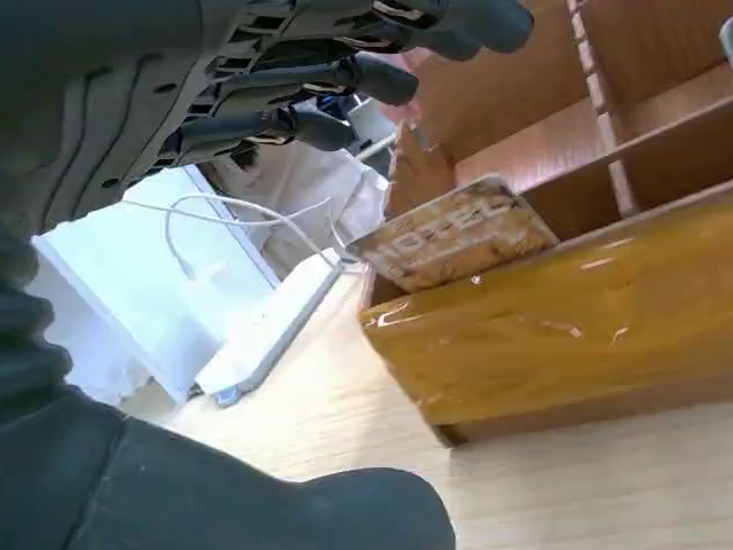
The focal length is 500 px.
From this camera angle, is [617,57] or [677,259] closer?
[677,259]

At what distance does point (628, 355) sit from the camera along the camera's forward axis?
0.404ft

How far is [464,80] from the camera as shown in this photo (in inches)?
9.67

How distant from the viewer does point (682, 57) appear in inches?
7.55

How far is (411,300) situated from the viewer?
139mm

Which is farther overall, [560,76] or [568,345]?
[560,76]

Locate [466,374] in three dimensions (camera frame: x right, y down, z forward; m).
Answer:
(0.029, 0.029, 0.142)

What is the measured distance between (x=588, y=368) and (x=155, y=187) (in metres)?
0.51

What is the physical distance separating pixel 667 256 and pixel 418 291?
0.06m

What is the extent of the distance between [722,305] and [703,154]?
4.0 cm

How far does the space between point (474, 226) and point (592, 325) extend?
0.04m

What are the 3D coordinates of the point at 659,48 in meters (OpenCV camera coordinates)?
(0.118, -0.091, 0.192)

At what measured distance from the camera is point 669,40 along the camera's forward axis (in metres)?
0.19

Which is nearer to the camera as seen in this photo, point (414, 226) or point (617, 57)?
point (414, 226)

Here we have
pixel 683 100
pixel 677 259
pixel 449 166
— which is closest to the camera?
pixel 677 259

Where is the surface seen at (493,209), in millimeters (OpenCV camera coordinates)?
(28, -15, 110)

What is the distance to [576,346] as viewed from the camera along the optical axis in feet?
0.41

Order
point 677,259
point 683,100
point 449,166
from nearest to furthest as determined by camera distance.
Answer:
point 677,259, point 683,100, point 449,166

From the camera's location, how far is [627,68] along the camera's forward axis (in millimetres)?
199

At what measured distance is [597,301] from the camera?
0.388 ft

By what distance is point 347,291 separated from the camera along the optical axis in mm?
508

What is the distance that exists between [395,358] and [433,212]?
2.04 inches

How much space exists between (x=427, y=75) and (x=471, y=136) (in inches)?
1.52
